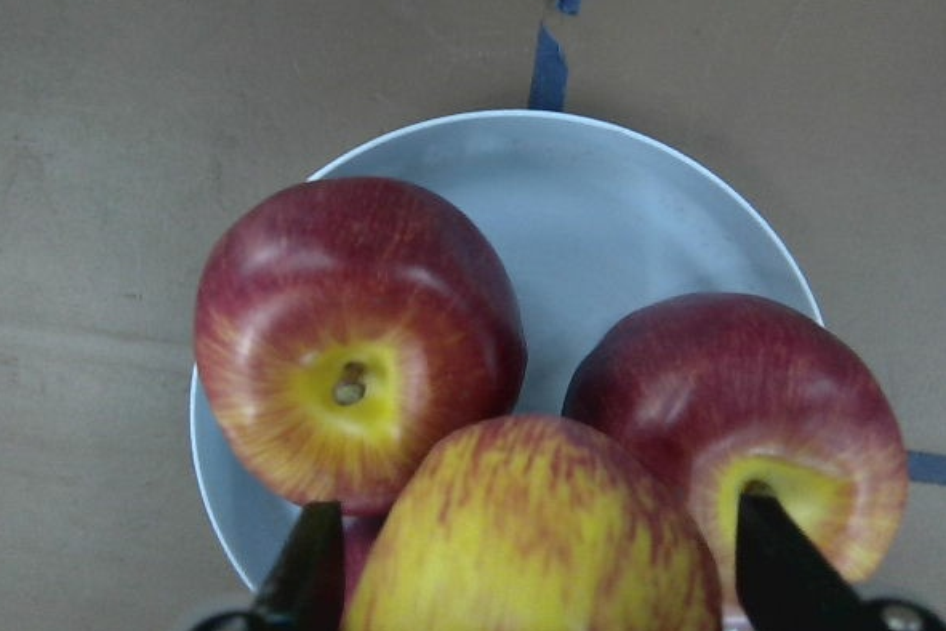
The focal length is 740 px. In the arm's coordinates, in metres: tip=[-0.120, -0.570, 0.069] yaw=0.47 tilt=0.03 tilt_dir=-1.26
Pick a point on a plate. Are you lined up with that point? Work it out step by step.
Plate: pixel (604, 223)
Spot straight below the gripper: (524, 421)
Gap right in the picture ≈ 0.023 m
Gap up in the picture ≈ 0.061 m
Picture right, in the arm's axes = (cos(yaw), sin(yaw)) = (cos(0.47), sin(0.47)) = (0.892, 0.453)
Picture up, in the arm's axes = (-sin(yaw), cos(yaw)) = (-0.453, 0.892)
Move = gap right × picture right + gap up × picture up = 0.023 × (0.892, 0.453) + 0.061 × (-0.453, 0.892) = (-0.007, 0.065) m
Goal = tip + move = (-0.120, -0.570) + (-0.007, 0.065) = (-0.127, -0.505) m
Length of the move = √((-0.007)² + 0.065²) = 0.065 m
Lined up (within 0.02 m)? 0.065 ≥ 0.02, so no
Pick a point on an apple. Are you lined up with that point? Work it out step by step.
Apple: pixel (359, 319)
Spot straight below the gripper: (524, 421)
Gap right in the picture ≈ -0.035 m
Gap up in the picture ≈ 0.047 m
Picture right, in the arm's axes = (cos(yaw), sin(yaw)) = (cos(0.47), sin(0.47)) = (0.892, 0.453)
Picture up, in the arm's axes = (-sin(yaw), cos(yaw)) = (-0.453, 0.892)
Move = gap right × picture right + gap up × picture up = -0.035 × (0.892, 0.453) + 0.047 × (-0.453, 0.892) = (-0.053, 0.026) m
Goal = tip + move = (-0.120, -0.570) + (-0.053, 0.026) = (-0.173, -0.544) m
Length of the move = √((-0.053)² + 0.026²) = 0.059 m
Lined up (within 0.02 m)? 0.059 ≥ 0.02, so no
